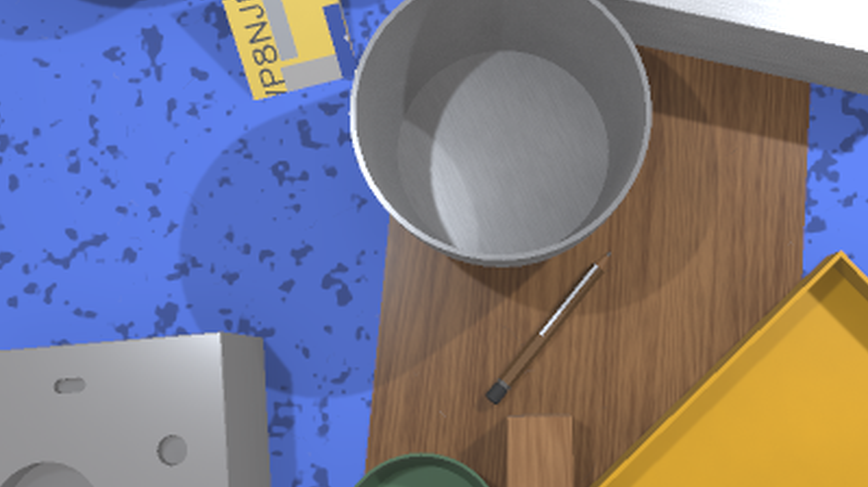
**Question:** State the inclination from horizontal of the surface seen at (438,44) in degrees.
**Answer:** 81

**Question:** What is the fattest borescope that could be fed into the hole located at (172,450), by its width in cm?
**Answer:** 1.3

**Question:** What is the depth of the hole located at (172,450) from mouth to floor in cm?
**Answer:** 0.5

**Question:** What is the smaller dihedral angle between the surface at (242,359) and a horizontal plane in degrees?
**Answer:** 90

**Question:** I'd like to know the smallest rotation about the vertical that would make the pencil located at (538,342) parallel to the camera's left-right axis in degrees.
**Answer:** 50

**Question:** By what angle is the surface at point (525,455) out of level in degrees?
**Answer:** 0

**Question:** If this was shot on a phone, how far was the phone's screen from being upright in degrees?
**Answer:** 81

